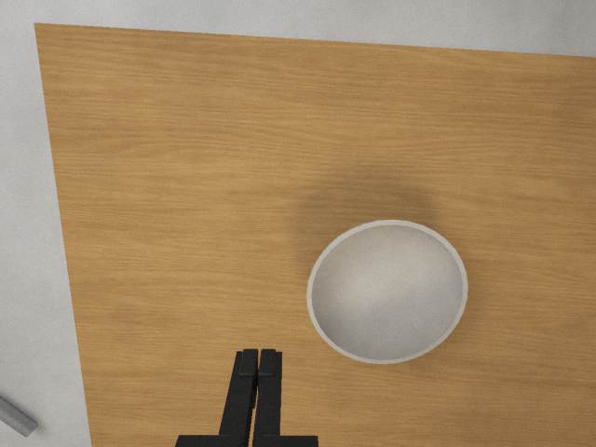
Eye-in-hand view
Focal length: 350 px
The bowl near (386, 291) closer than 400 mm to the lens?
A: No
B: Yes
B
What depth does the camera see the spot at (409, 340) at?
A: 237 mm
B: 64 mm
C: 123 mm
A
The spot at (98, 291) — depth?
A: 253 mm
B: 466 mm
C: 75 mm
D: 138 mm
A
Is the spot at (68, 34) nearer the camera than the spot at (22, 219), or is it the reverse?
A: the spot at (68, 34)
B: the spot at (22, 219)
A
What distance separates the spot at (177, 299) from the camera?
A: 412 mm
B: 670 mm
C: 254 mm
C
